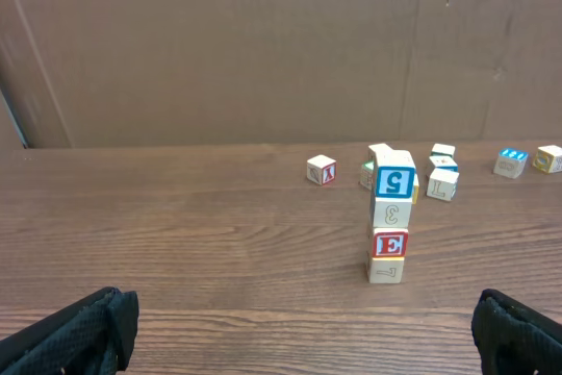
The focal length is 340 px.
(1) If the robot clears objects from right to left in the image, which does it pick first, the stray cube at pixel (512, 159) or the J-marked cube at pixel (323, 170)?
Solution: the stray cube
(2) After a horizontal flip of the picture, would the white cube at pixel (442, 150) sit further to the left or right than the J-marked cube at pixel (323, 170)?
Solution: left
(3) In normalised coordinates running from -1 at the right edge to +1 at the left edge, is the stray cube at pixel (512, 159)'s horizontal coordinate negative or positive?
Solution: negative
